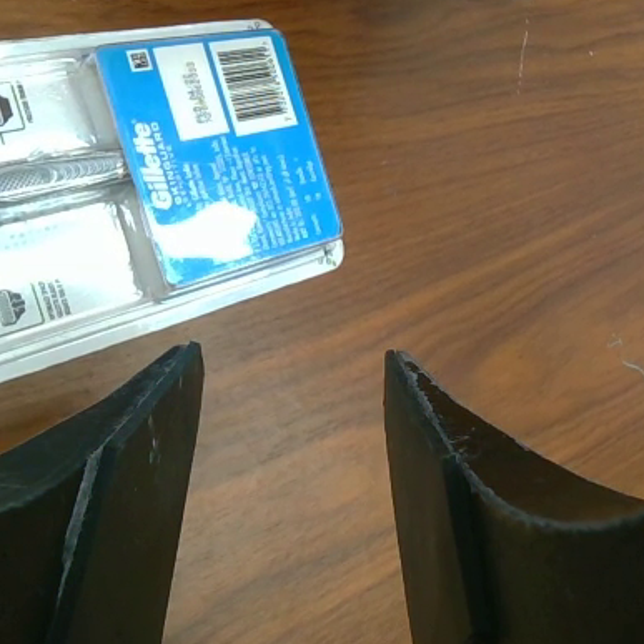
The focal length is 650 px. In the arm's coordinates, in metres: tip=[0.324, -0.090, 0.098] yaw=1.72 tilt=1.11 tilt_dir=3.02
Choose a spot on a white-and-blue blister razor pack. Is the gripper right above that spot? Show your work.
White-and-blue blister razor pack: pixel (10, 208)
Where the gripper would land: (178, 370)
Offset right in the picture: about -0.057 m
Offset up in the picture: about 0.048 m
Picture right, in the arm's axes = (cos(yaw), sin(yaw)) = (cos(1.72), sin(1.72)) = (-0.149, 0.989)
Picture up, in the arm's axes = (-sin(yaw), cos(yaw)) = (-0.989, -0.149)
Move = offset right * picture right + offset up * picture up = -0.057 * (-0.149, 0.989) + 0.048 * (-0.989, -0.149) = (-0.039, -0.064) m
New position = tip + move = (0.324, -0.090) + (-0.039, -0.064) = (0.285, -0.154) m
Length of the move = sqrt((-0.039)^2 + (-0.064)^2) = 0.075 m
Lined up (within 0.02 m)? 0.075 >= 0.02, so no
